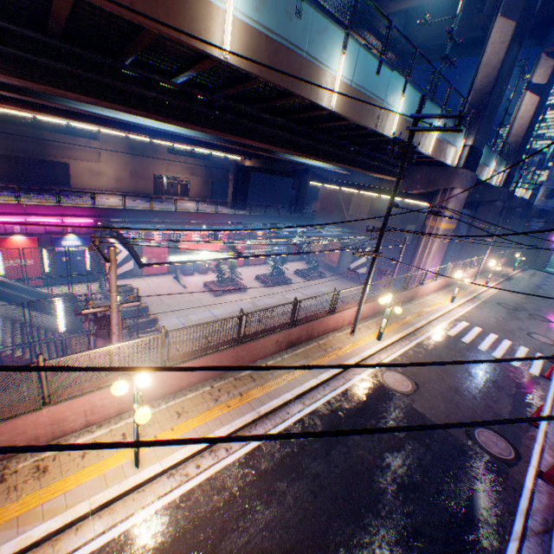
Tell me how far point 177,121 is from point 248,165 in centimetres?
3002

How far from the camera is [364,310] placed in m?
14.7

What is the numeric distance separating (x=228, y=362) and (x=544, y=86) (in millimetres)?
39228

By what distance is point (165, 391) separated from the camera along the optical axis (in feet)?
26.2

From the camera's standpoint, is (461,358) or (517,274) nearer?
(461,358)

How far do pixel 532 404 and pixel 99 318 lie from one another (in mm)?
16541

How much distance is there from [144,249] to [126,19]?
81.1 ft

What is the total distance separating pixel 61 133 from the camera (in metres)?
37.6

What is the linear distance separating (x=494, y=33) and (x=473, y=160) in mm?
7974

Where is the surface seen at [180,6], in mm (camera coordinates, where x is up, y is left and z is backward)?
(6702, 2391, -6863)

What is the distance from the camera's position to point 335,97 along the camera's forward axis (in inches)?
432

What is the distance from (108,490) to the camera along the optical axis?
18.6 ft

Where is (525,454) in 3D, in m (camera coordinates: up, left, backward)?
(-5.50, -7.70, -8.57)

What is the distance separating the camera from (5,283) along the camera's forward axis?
1898cm

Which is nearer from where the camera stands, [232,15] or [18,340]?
[232,15]

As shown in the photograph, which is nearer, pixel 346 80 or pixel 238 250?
pixel 346 80

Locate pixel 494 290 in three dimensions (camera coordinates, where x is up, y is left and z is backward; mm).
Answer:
(-1275, -20680, -26312)

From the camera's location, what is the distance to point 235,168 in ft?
140

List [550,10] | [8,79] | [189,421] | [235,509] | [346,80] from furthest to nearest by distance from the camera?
[550,10], [346,80], [8,79], [189,421], [235,509]

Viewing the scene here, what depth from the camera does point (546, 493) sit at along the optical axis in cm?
743

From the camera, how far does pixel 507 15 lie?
1819cm

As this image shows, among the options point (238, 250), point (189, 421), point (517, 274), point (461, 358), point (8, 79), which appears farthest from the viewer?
point (517, 274)

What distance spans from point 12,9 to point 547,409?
21474 mm
